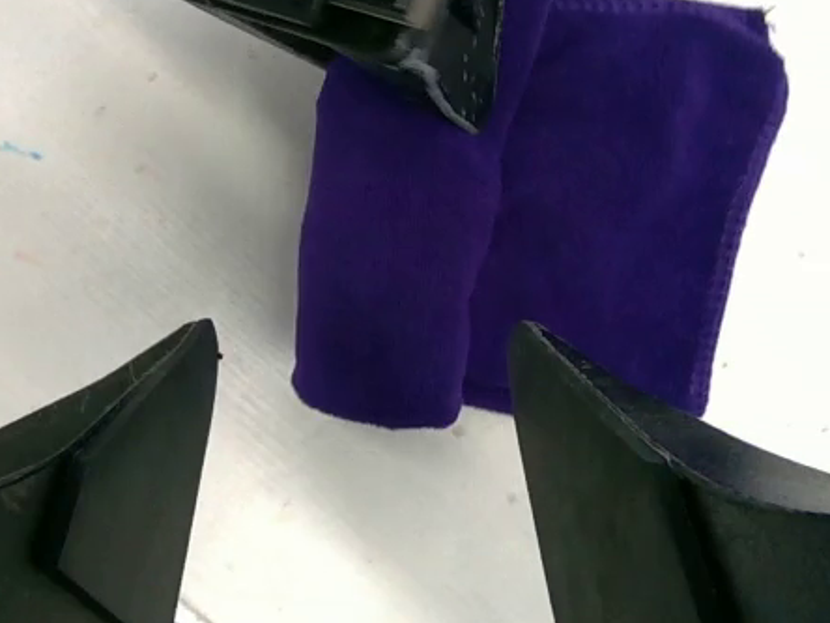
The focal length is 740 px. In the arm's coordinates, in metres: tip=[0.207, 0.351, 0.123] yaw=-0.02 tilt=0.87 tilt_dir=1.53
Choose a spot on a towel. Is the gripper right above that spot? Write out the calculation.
Towel: pixel (634, 206)
Going straight down, the gripper lands at: (357, 312)
Gap right in the image ≈ 0.092 m
Gap up in the image ≈ 0.033 m
Image right, in the arm's axes = (cos(yaw), sin(yaw)) = (cos(-0.02), sin(-0.02)) = (1.000, -0.020)
Image up, in the arm's axes = (-sin(yaw), cos(yaw)) = (0.020, 1.000)
Move = gap right × image right + gap up × image up = 0.092 × (1.000, -0.020) + 0.033 × (0.020, 1.000) = (0.093, 0.031) m
New position = tip + move = (0.207, 0.351) + (0.093, 0.031) = (0.300, 0.382) m
Distance to move = √(0.093² + 0.031²) = 0.098 m
Lined up (within 0.02 m)? 0.098 ≥ 0.02, so no
